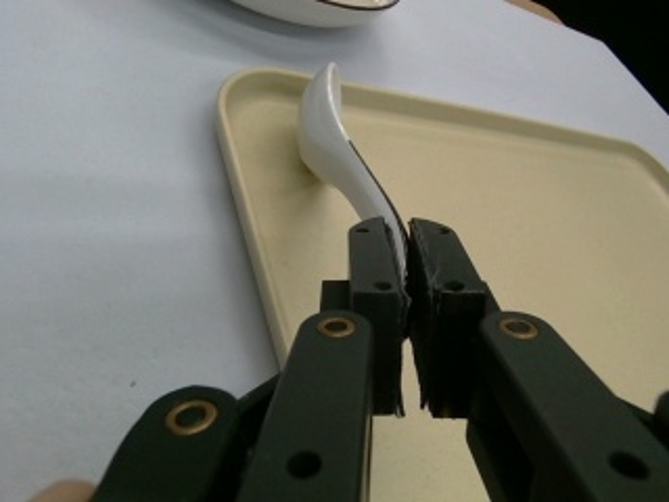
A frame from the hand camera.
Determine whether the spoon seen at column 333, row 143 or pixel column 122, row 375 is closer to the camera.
pixel column 122, row 375

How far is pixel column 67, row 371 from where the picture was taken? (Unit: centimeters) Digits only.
11.3

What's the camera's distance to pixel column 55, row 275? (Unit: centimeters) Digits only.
12.4

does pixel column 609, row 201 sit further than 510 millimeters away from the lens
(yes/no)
No

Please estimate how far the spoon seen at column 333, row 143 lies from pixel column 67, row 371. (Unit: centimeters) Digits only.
9.9

